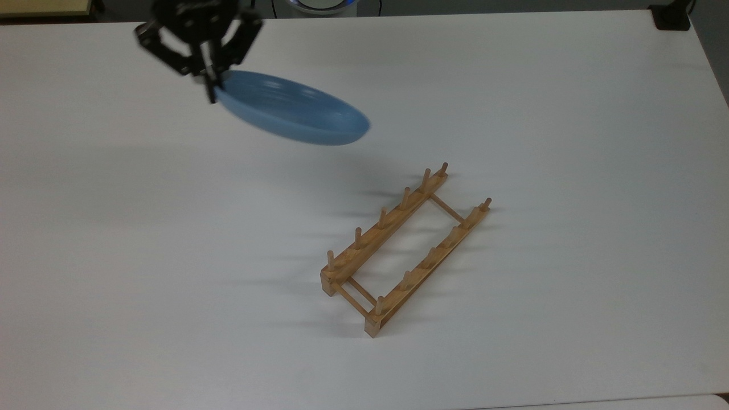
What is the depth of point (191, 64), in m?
0.530
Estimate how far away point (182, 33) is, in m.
0.501
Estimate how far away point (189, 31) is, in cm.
49.4
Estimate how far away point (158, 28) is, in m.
0.494
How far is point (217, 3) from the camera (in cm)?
49.6
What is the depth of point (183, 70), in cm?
52.4
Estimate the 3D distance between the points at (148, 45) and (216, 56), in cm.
6.6
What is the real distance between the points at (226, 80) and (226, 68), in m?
0.019
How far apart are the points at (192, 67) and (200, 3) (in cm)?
7.0
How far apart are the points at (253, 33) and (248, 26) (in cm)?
0.9
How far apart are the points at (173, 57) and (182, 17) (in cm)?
4.3
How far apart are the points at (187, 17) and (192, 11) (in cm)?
1.0
